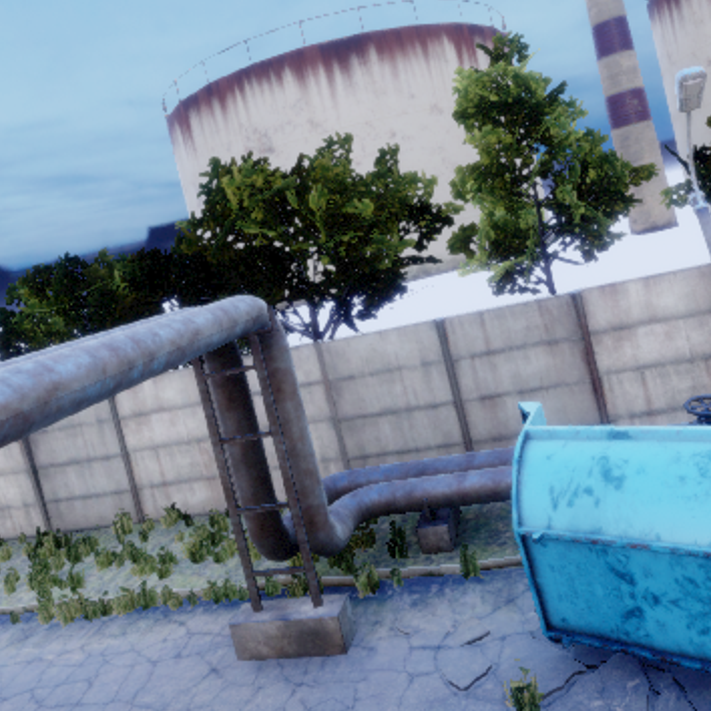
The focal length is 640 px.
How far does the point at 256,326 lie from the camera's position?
30.8 ft

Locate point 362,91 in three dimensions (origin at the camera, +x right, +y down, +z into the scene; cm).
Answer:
(83, -3235, 7455)

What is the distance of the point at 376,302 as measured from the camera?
17.1m

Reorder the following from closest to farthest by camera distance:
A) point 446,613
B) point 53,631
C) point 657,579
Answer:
point 657,579, point 446,613, point 53,631

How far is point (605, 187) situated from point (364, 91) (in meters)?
63.4

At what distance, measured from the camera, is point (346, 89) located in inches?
2933

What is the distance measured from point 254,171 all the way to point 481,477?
9243mm

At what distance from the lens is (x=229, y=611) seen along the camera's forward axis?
11.9m

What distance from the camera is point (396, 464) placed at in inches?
519

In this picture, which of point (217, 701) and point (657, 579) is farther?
point (217, 701)

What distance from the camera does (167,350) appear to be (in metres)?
6.95

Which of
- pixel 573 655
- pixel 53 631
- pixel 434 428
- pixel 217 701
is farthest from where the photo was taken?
pixel 434 428

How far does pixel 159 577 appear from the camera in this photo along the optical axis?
13767mm

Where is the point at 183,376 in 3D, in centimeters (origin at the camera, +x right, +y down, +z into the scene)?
(-426, 42, 1609)

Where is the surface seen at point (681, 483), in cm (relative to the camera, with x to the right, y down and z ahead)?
(342, 128, 702)

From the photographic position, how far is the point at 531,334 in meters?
13.7

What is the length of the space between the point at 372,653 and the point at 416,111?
75.2 meters

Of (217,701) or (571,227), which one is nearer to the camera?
(217,701)

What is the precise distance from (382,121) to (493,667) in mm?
73910

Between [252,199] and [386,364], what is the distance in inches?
211

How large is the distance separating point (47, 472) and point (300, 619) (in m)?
10.8

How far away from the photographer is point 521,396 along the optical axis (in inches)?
555

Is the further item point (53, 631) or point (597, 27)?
point (597, 27)
